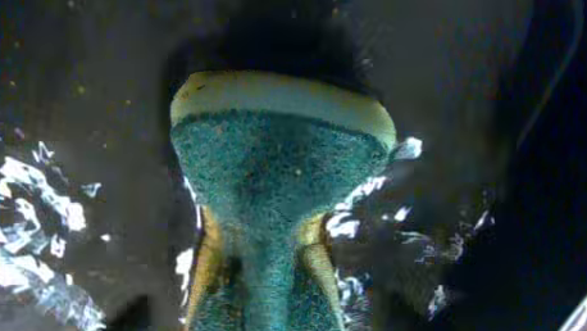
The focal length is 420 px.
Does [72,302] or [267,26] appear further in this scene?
[72,302]

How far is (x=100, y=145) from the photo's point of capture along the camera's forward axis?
0.12 metres

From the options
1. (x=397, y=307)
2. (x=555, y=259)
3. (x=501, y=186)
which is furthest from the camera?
(x=501, y=186)

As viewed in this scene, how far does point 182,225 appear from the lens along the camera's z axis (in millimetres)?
135

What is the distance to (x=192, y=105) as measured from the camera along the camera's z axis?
93mm

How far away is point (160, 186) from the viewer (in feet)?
0.43

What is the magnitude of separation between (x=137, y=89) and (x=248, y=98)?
0.146ft

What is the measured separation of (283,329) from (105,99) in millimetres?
84

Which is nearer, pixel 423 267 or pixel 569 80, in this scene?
pixel 569 80

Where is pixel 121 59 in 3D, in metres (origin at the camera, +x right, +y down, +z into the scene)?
(-0.049, -0.030, 0.115)

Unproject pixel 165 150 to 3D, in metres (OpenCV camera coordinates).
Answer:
(-0.039, -0.004, 0.126)

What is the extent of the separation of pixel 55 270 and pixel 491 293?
143 millimetres

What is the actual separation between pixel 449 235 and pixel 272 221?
0.07 metres

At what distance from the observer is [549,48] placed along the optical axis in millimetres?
115

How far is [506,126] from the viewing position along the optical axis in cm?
12.4

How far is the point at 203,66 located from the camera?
11.6cm

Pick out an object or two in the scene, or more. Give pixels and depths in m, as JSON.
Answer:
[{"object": "narrow black tray", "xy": [53, 89], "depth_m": 0.118}]

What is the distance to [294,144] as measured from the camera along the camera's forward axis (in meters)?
0.10
